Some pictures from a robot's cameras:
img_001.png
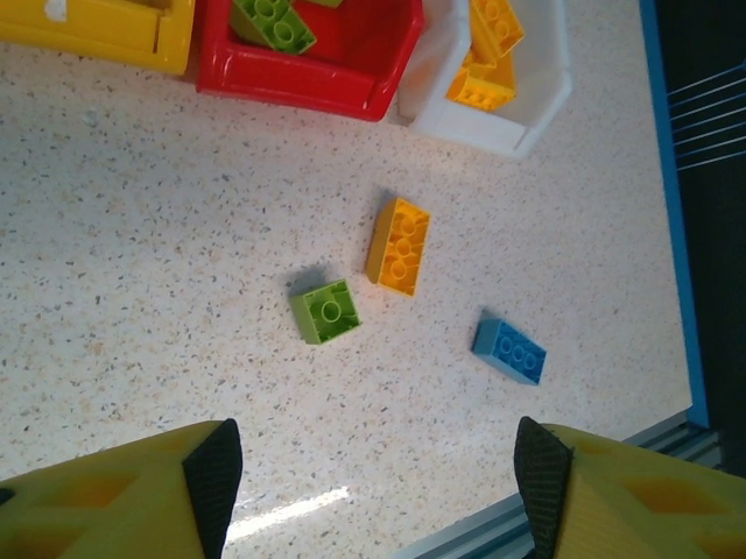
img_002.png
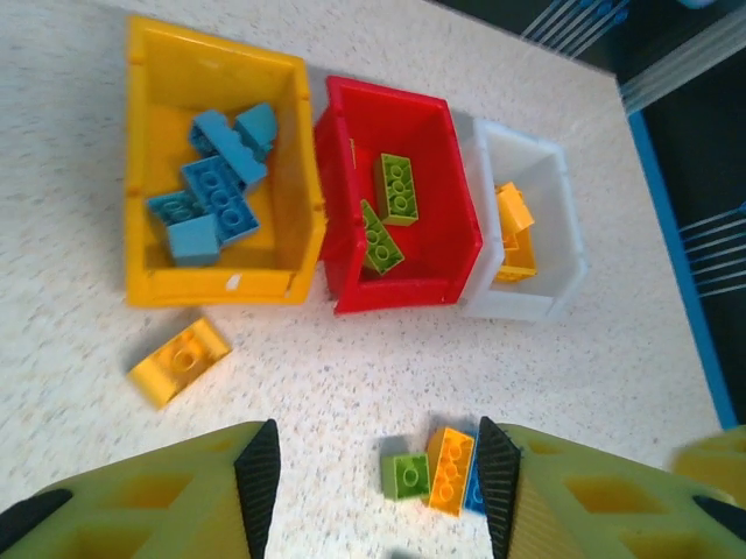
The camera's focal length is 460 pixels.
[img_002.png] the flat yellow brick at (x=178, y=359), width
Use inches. 1.2 inches
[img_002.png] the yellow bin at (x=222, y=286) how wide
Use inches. 4.7 inches
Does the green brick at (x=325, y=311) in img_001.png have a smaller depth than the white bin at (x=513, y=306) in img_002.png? yep
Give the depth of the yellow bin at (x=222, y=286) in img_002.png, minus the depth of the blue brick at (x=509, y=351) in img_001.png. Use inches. -2.4 inches
